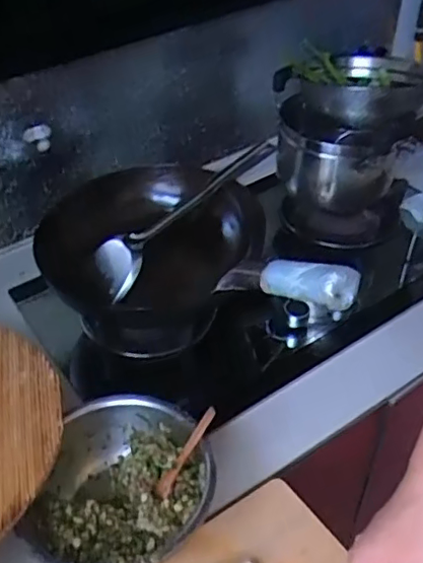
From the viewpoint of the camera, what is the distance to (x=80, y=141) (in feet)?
3.204

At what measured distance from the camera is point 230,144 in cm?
118.7

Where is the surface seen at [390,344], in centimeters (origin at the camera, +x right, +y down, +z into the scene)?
(25.4, 9.0, 85.9)

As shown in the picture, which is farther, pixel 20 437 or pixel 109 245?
pixel 109 245

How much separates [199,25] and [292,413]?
58.5 cm

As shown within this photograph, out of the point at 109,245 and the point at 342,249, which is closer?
the point at 109,245

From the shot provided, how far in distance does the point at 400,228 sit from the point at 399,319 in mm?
232

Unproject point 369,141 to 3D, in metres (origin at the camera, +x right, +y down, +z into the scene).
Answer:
(0.233, -0.206, 0.898)

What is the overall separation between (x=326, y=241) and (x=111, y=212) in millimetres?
373

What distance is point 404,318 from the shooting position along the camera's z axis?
89.9 centimetres

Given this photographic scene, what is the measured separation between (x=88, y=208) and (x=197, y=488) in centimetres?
44.5

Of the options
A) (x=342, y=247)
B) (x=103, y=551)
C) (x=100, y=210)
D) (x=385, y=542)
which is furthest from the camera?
(x=342, y=247)

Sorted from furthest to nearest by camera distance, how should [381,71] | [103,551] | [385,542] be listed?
[381,71], [103,551], [385,542]

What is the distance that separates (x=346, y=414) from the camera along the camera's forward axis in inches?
30.55

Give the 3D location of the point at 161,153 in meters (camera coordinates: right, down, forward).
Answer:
(-0.090, -0.231, 1.084)

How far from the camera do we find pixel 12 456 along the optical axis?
62.6 centimetres

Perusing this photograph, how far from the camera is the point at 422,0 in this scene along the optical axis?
47.25 inches

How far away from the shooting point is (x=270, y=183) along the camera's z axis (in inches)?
46.56

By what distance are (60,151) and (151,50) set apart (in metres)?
0.220

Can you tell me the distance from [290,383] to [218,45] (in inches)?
22.60

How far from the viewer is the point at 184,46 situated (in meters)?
0.925

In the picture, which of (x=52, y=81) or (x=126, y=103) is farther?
(x=126, y=103)

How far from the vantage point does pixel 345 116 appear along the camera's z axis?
2.997 ft
